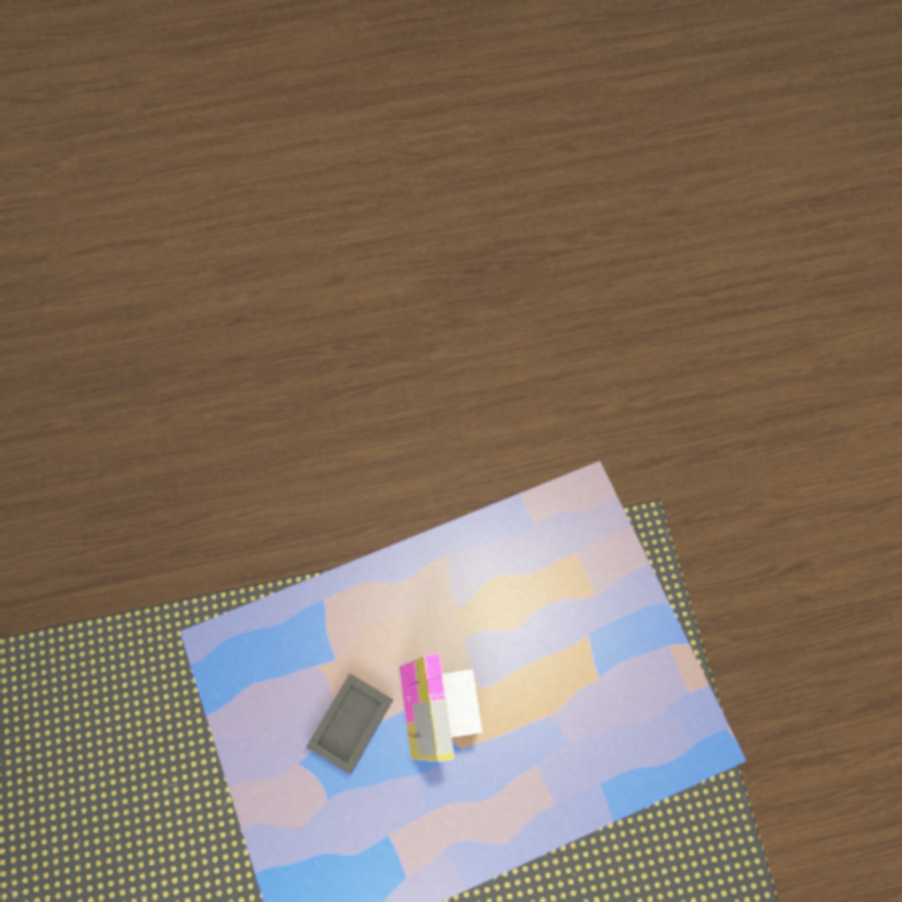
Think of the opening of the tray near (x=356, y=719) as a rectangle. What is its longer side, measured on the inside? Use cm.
6.1
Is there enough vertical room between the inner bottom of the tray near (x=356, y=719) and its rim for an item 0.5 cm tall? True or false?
true
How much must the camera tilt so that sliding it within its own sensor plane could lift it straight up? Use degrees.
73
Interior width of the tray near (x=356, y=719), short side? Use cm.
3.3
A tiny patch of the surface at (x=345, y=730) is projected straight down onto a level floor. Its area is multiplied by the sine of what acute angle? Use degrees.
90
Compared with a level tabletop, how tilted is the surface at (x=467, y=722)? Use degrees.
0
